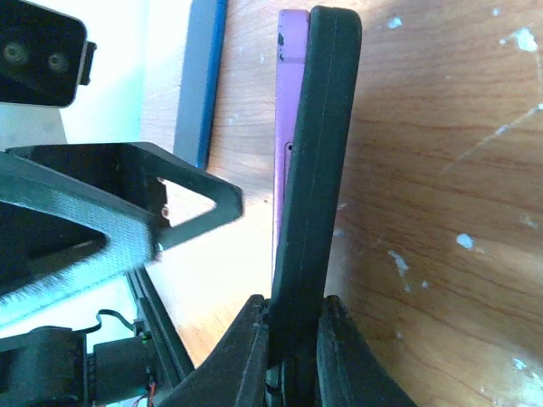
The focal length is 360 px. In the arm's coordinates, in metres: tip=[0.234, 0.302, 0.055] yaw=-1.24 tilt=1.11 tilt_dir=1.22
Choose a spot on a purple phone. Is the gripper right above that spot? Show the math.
Purple phone: pixel (292, 23)
Going straight down, the gripper lands at: (408, 292)
Error right in the picture ~ 0.021 m (as if seen from straight overhead; perspective puts the point's pixel left of the landing spot)
Error up in the picture ~ 0.067 m
Picture right, in the arm's axes = (cos(yaw), sin(yaw)) = (cos(-1.24), sin(-1.24)) = (0.325, -0.946)
Picture up, in the arm's axes = (-sin(yaw), cos(yaw)) = (0.946, 0.325)
Move = error right * picture right + error up * picture up = 0.021 * (0.325, -0.946) + 0.067 * (0.946, 0.325) = (0.070, 0.002) m
Target = tip + move = (0.234, 0.302) + (0.070, 0.002) = (0.304, 0.304) m
Distance to move = sqrt(0.070**2 + 0.002**2) = 0.070 m
Lined up (within 0.02 m)? 0.070 >= 0.02, so no
